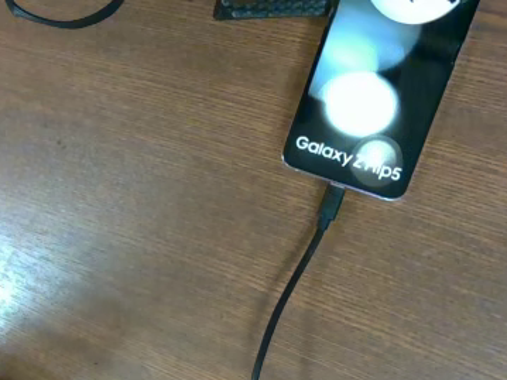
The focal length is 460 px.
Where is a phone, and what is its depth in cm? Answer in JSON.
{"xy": [393, 40], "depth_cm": 24.1}
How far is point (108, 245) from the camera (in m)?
0.31
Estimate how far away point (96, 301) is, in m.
0.32
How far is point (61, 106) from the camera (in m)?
0.32
